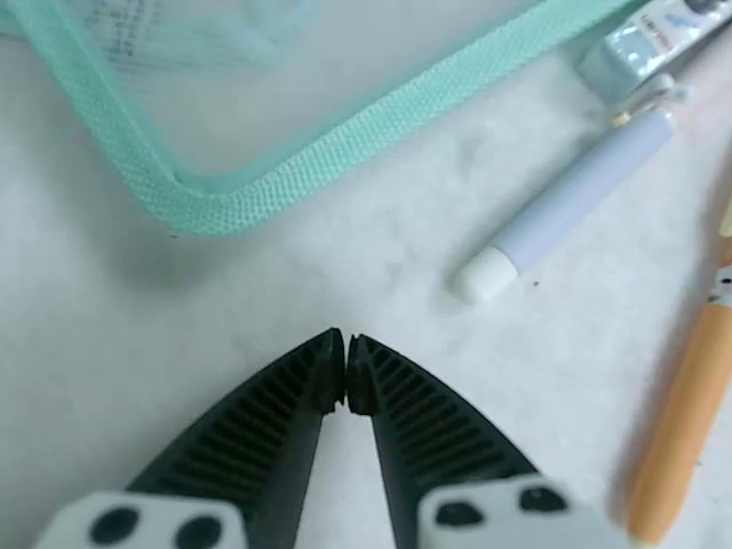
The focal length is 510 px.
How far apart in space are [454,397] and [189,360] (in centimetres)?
7.1

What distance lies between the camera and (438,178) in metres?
0.139

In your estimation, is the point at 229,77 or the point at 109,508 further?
the point at 229,77

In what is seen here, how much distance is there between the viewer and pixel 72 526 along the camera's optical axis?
0.227 ft

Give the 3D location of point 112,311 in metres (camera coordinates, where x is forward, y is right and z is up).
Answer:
(0.135, -0.069, -0.010)

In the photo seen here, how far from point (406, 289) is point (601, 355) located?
5.3 cm

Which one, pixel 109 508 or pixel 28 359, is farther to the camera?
pixel 28 359

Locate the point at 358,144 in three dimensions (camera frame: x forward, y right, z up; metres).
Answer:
(0.111, -0.004, 0.028)

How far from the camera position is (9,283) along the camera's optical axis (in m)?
0.135

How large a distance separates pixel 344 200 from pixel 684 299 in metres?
0.094

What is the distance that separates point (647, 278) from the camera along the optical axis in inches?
5.42

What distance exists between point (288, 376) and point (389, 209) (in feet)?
0.173

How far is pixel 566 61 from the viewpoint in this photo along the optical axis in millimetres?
143

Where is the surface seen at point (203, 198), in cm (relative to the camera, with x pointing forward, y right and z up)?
(10.8, -3.7, 1.6)

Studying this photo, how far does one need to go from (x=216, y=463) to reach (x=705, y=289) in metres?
0.128

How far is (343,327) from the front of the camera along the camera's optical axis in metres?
0.135

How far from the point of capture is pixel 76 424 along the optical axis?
0.432 ft

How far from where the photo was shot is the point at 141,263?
0.447 feet

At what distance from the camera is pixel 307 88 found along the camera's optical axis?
14.1 centimetres

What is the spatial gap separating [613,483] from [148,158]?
0.136 metres
